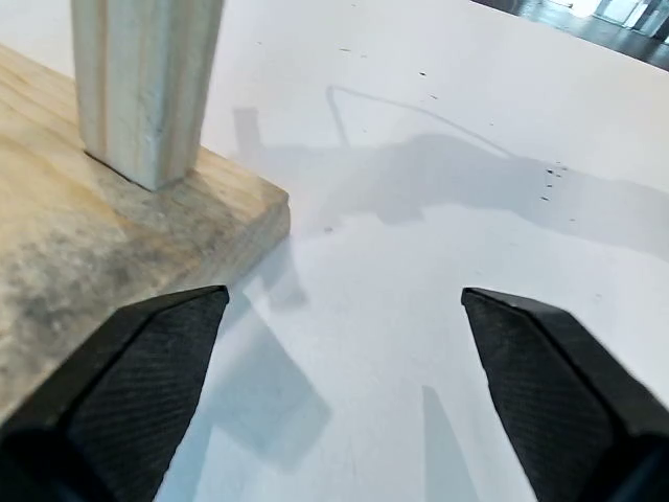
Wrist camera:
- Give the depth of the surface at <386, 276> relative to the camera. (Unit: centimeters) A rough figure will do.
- 15 centimeters.
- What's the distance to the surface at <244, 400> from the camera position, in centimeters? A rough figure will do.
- Its depth is about 11 centimeters.
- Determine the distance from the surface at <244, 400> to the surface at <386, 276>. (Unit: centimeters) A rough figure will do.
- Estimated: 8 centimeters.
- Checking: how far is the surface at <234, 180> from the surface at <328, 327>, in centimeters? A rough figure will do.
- Just about 8 centimeters.
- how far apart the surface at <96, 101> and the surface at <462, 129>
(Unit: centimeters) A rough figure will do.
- Roughly 23 centimeters.
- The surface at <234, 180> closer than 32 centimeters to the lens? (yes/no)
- Yes
